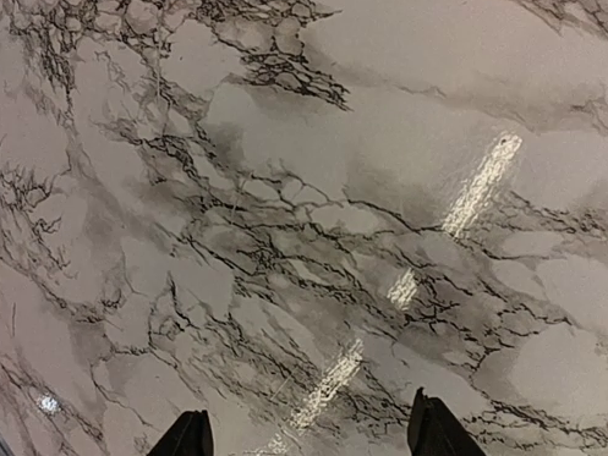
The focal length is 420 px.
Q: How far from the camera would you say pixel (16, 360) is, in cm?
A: 27
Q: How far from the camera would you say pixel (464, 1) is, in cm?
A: 19
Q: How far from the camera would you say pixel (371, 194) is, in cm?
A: 20
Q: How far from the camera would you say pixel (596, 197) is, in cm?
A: 17
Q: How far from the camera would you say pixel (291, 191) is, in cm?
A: 21
